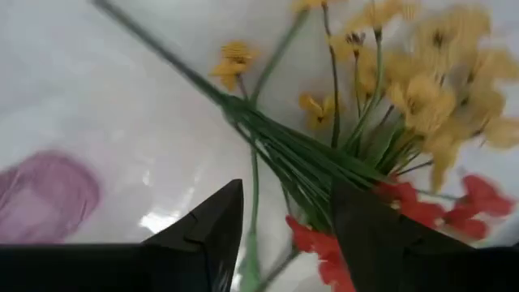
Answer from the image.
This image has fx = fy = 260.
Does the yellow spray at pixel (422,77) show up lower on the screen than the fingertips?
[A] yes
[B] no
B

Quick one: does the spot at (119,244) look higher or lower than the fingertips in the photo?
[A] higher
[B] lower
B

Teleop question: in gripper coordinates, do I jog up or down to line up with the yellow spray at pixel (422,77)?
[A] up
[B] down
A

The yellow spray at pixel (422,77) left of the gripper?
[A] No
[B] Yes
A

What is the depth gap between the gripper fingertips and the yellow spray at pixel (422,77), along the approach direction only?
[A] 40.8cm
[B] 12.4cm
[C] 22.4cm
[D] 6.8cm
D

